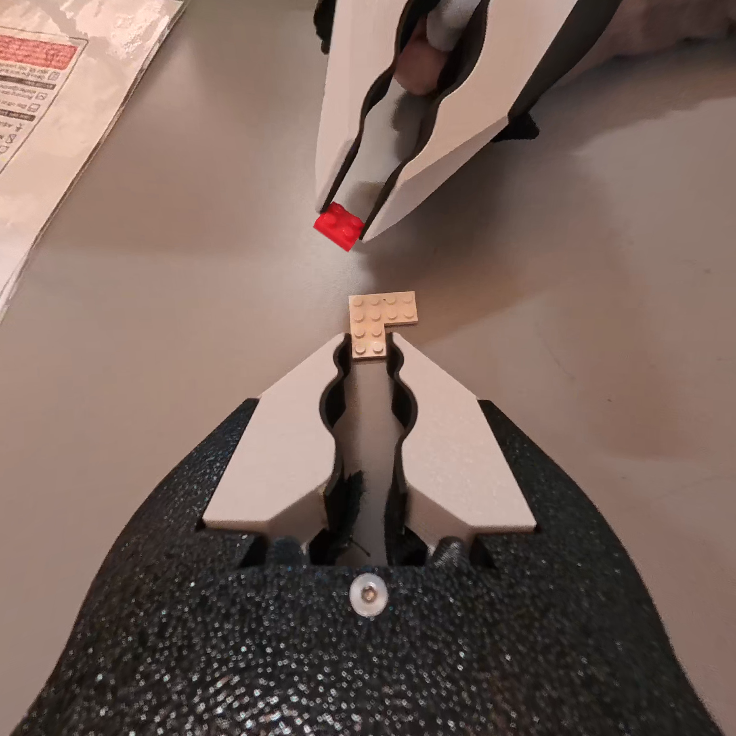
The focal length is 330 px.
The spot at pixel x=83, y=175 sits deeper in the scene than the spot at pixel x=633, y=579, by 13.1 centimetres.
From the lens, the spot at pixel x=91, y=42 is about 21.9 centimetres away.
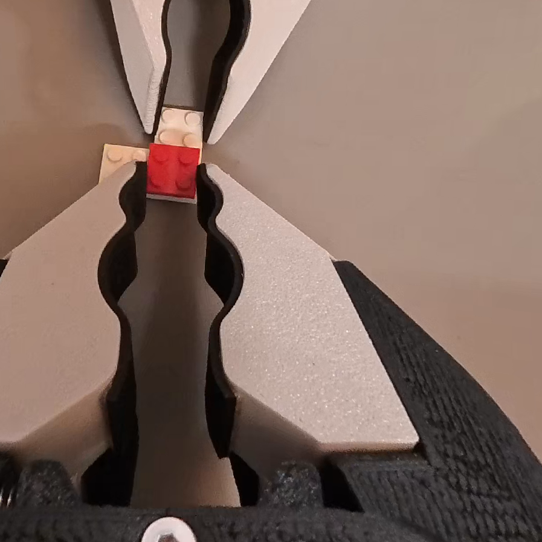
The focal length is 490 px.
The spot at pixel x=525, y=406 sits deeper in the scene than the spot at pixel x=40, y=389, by 12.6 centimetres.
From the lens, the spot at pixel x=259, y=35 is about 13.7 centimetres away.
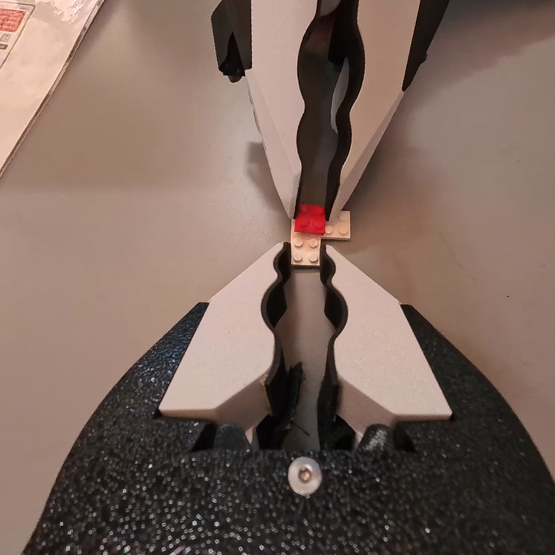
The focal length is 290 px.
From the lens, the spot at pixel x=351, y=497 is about 4.6 centimetres away.
